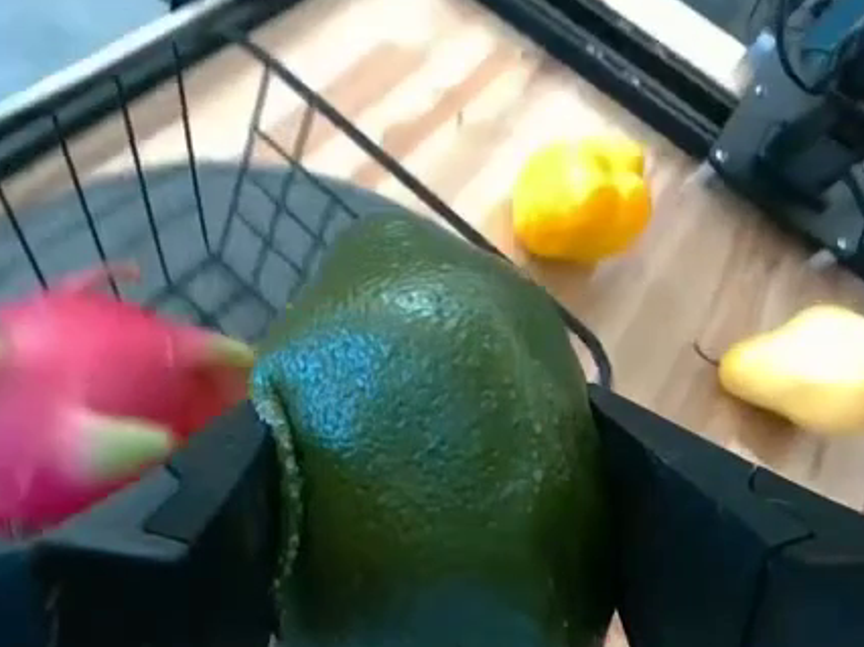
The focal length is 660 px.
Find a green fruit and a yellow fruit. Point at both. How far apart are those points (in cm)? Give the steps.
Green fruit: at (420, 404), depth ≈ 8.3 cm
Yellow fruit: at (583, 205), depth ≈ 37.6 cm
Gap in the image plane ≈ 12.7 cm
Depth gap = 37.6 - 8.3 = 29.3 cm
Straight-line distance = √(gap in the image plane² + depth gap²) = √(12.7² + 29.3²) = 31.9 cm
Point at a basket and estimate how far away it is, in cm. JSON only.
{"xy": [224, 220], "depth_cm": 37.5}
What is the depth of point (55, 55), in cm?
160.9
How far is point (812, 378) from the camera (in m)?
0.37
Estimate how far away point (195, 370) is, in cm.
26.1
